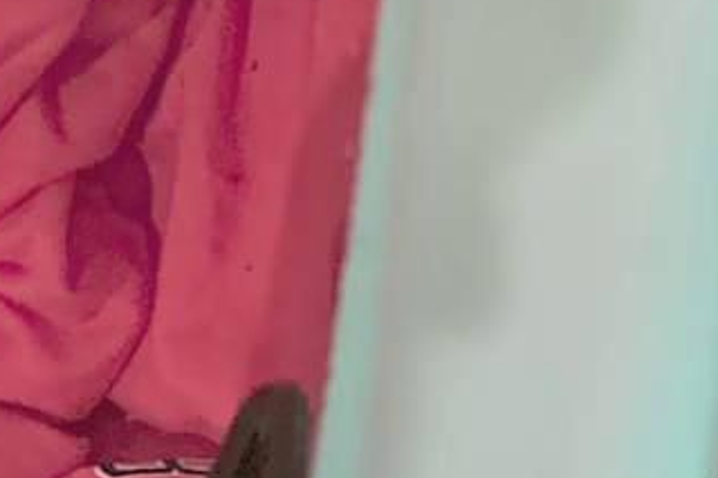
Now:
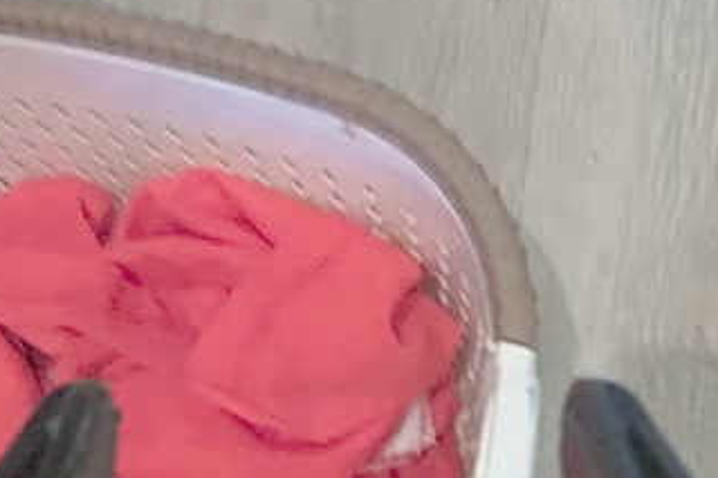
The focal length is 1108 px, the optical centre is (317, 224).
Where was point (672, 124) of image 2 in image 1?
out of view
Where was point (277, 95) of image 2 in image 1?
out of view
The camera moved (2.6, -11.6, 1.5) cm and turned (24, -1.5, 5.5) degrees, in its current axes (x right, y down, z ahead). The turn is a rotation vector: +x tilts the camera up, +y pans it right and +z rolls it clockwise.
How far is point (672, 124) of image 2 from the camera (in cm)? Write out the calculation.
Match in image 1: out of view, so can't triangulate
Estimated depth: about 40.5 cm
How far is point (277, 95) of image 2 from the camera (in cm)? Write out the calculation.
Match in image 1: out of view, so can't triangulate
Estimated depth: about 28.2 cm
